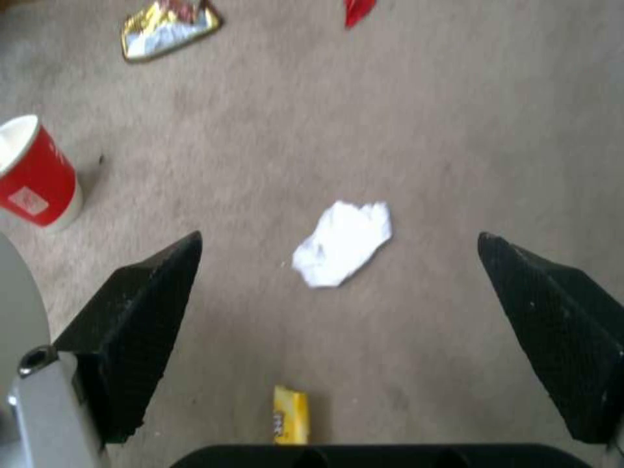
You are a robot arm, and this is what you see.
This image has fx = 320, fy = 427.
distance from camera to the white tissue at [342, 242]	371 millimetres
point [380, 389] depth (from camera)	314 millimetres
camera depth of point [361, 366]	325 millimetres
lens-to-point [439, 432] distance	291 millimetres
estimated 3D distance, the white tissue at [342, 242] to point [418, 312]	101 millimetres
